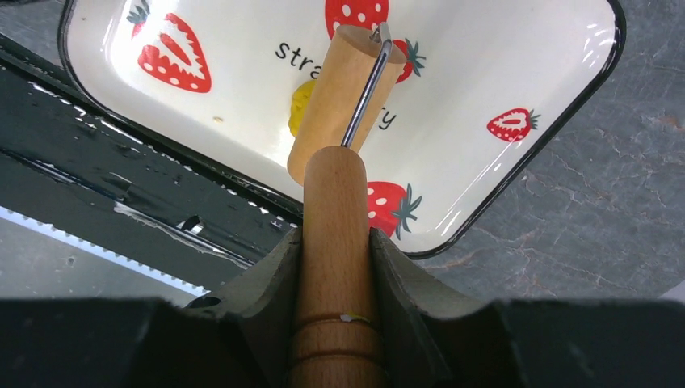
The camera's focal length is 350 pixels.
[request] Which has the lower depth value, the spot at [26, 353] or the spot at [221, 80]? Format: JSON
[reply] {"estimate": "spot at [26, 353]"}
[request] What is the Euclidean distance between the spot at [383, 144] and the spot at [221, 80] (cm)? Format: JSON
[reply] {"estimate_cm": 13.9}
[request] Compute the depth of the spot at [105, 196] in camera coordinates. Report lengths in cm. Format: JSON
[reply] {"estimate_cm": 29.3}
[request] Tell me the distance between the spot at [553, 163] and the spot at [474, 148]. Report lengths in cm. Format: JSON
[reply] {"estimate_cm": 8.8}
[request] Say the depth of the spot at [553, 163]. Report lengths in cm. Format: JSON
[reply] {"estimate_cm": 33.4}
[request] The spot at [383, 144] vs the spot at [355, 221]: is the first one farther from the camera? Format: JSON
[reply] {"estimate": true}
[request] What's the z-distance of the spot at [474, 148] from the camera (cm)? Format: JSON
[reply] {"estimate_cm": 31.3}
